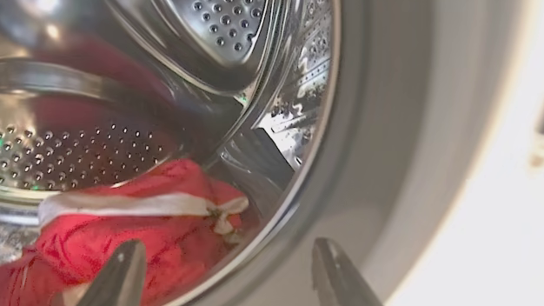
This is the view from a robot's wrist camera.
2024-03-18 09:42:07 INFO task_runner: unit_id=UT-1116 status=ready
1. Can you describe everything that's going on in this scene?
The view looks into a shiny, perforated metal drum with a red cloth that has a white band lying at the bottom. A grey rim curves around the opening, and the right side of the picture is very bright. Two dark gripper fingers reach in from the lower edge.
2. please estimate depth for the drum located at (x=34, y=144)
About 467 millimetres.
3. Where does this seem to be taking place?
At the opening of a laundry machine
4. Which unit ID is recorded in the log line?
UT-1116
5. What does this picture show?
It shows a gripper at the mouth of a metal laundry drum with a piece of red and white fabric inside.
